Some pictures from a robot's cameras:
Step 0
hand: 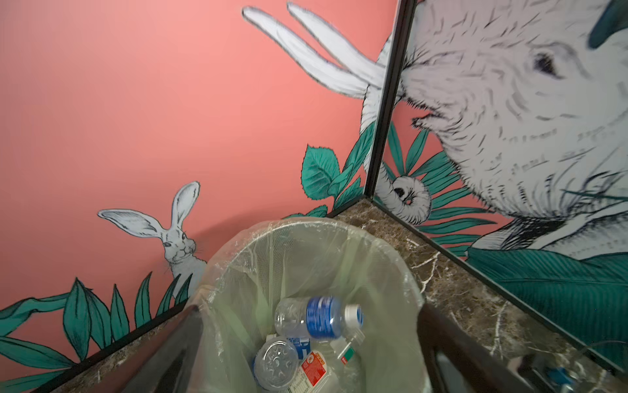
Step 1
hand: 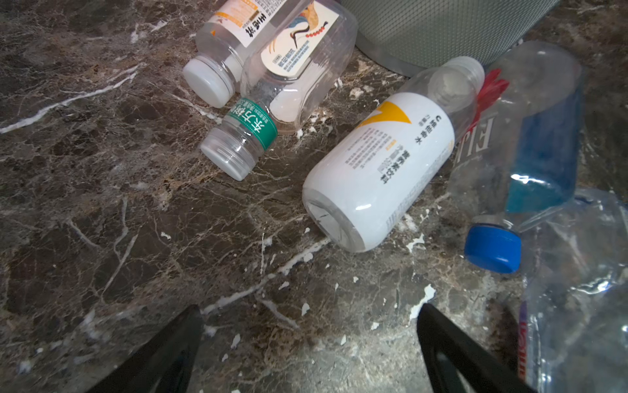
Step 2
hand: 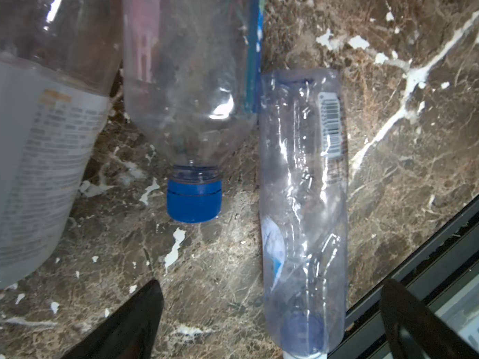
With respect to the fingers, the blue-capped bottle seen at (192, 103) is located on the left.
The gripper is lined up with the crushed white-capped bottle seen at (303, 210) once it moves 0.8 inches right and 0.3 inches up.
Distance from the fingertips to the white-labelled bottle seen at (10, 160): 4.6 inches.
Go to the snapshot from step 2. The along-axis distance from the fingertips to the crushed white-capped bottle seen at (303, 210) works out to 1.5 inches.
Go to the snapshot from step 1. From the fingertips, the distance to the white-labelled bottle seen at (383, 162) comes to 3.6 inches.
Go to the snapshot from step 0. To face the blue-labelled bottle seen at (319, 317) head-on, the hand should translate 0.9 inches right and 10.2 inches down.
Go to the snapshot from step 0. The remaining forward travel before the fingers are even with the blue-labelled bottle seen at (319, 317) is 7.1 inches.
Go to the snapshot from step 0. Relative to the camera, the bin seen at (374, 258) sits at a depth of 12.9 inches.
